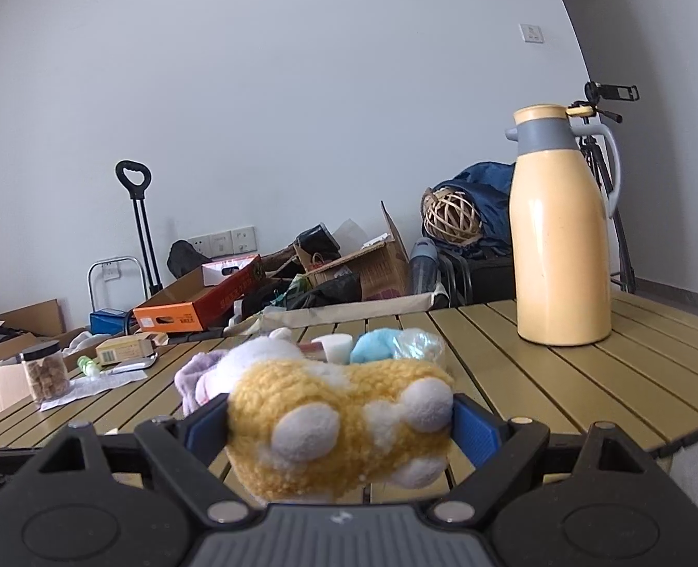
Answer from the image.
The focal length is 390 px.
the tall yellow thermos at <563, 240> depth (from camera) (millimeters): 424
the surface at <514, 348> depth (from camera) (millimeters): 474
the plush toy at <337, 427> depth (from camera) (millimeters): 113
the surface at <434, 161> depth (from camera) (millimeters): 1282
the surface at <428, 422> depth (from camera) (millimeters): 122
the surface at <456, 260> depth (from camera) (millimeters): 808
